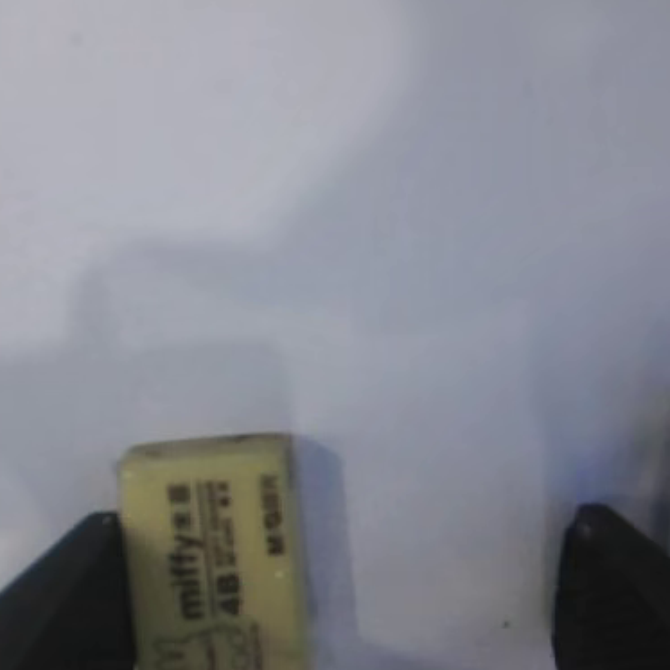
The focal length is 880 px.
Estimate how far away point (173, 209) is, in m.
0.115
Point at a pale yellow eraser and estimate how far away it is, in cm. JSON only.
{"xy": [209, 509], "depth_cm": 10.8}
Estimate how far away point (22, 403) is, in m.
0.120
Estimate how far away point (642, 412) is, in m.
0.117
